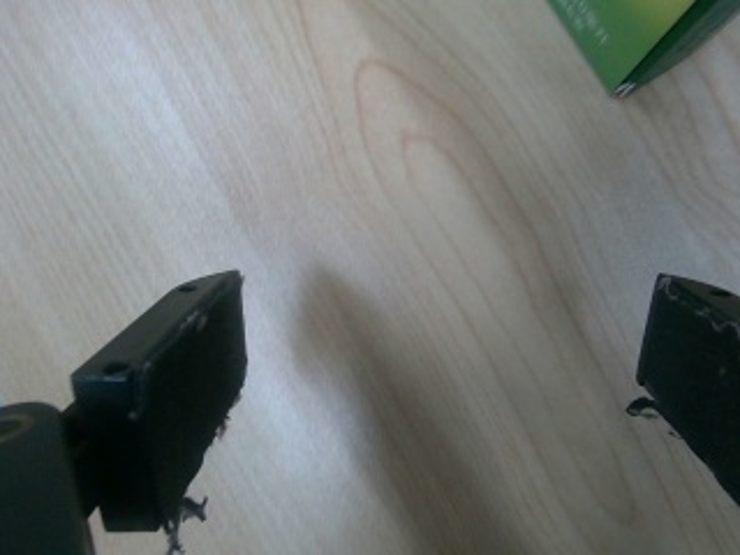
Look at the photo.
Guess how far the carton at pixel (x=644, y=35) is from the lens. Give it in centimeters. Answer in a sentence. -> From where the picture was taken, the carton at pixel (x=644, y=35) is about 9.3 centimeters away.
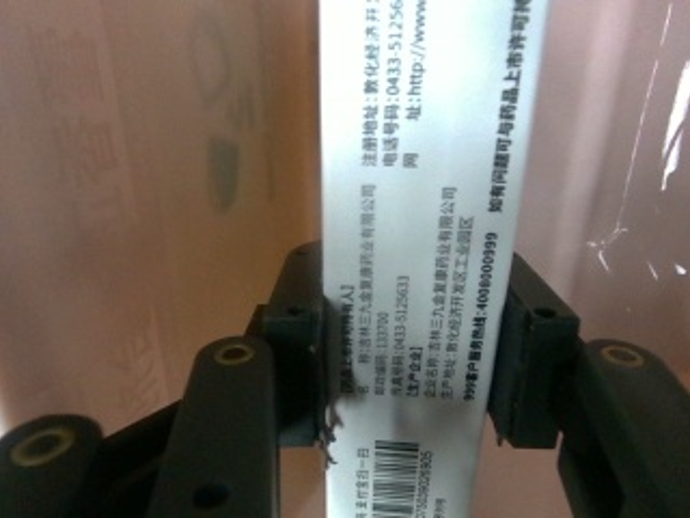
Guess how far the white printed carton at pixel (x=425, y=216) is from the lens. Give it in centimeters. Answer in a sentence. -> From where the picture was taken, the white printed carton at pixel (x=425, y=216) is about 7.4 centimeters away.
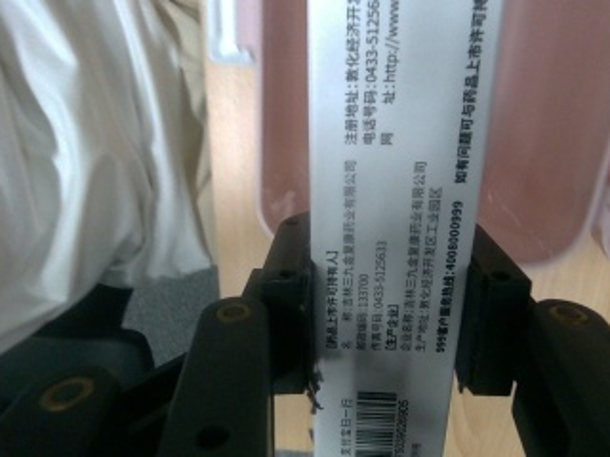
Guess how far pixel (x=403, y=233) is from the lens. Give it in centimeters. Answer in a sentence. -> From where the picture was taken, pixel (x=403, y=233) is about 7.6 centimeters away.
